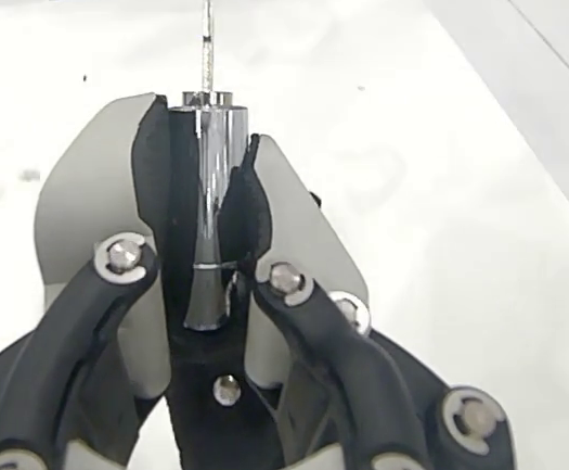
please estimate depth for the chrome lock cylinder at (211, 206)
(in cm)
11.6
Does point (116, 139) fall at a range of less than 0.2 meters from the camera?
Yes
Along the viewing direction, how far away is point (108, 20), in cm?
52.4
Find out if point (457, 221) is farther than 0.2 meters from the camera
Yes
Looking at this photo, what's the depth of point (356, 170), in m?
0.408
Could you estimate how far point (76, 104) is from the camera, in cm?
44.8
